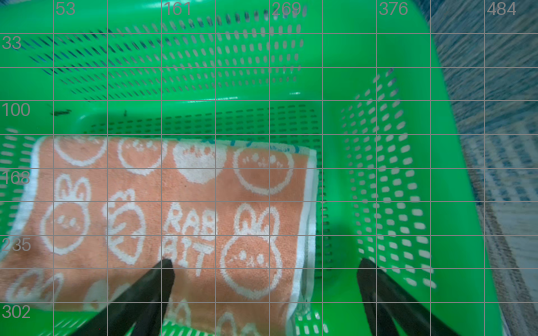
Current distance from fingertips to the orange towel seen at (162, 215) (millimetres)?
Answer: 120 millimetres
